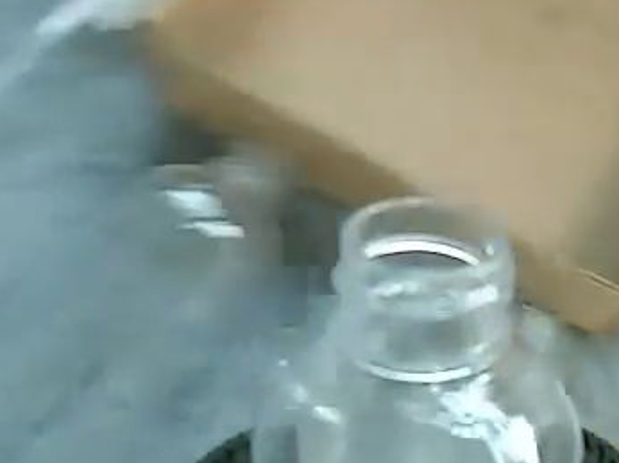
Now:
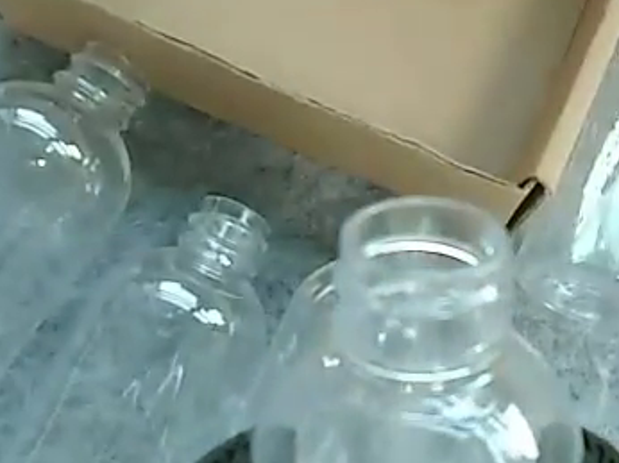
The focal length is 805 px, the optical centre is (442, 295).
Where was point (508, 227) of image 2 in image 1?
[618, 328]
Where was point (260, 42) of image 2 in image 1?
[387, 138]
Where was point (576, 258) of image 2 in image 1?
out of view
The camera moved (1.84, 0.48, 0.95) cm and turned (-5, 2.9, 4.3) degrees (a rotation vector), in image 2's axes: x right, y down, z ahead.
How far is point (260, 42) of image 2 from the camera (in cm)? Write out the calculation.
In image 1: (387, 138)
Lens distortion: small
Corrected for the turn = (387, 138) rotated by (5, -2.9, -4.3) degrees = (330, 69)
Disparity in x = 330 - 260 = 70 px
Pixels from centre = 330 - 442 = -112 px
Depth = (focal length × move right - pixels from centre × move ahead) / disparity = (805 × 1.84 - (-112) × 0.95) / 70 = (1481.2 - (-106.4)) / 70 = 1587.6 / 70 = 22.7 cm
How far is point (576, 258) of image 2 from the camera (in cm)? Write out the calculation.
In image 1: out of view, so can't triangulate
Depth by eye ≈ 22.8 cm
